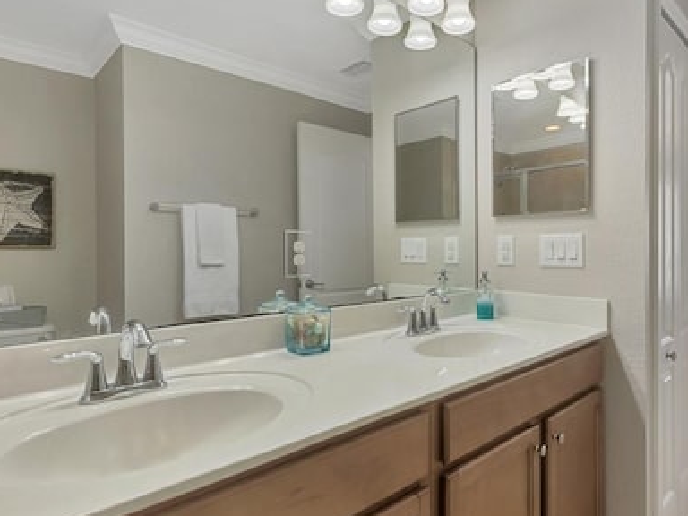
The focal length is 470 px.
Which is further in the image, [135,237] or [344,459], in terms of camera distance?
[135,237]

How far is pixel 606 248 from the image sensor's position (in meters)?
1.52

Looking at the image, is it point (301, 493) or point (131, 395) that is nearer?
point (301, 493)

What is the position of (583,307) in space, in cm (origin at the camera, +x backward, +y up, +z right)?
(-158, -17, 84)

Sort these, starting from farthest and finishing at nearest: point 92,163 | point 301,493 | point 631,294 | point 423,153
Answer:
1. point 423,153
2. point 631,294
3. point 92,163
4. point 301,493

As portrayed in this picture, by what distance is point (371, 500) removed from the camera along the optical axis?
0.88 meters

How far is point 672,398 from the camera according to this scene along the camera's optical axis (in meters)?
1.68

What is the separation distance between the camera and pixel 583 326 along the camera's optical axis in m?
1.57

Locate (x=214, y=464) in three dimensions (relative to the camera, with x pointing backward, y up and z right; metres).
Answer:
(-0.68, -0.28, -0.17)

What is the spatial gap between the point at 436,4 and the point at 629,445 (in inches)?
64.7

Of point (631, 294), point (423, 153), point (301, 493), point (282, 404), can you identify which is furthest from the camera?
point (423, 153)

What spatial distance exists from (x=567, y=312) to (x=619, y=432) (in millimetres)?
425

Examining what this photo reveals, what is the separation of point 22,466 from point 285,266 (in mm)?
780

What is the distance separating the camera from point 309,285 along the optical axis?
1.51m

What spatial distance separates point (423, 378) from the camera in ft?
3.46

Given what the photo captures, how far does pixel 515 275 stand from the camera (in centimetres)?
182

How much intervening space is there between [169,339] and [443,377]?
66cm

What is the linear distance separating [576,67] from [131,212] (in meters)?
1.48

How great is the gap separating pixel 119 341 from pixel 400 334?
855 millimetres

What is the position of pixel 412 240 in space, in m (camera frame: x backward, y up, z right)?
(-1.86, 0.07, 0.28)

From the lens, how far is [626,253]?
58.0 inches

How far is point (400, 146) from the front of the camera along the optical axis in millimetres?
1826

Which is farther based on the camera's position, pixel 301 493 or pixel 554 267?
pixel 554 267
